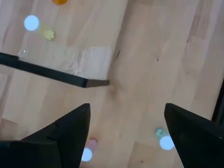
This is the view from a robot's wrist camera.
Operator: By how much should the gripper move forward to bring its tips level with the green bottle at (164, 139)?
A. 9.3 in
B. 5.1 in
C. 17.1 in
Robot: B
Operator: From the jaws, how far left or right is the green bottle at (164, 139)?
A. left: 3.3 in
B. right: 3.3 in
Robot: B
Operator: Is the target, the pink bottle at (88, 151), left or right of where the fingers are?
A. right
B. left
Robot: B
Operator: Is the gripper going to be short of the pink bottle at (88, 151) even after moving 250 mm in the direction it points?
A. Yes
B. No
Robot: B
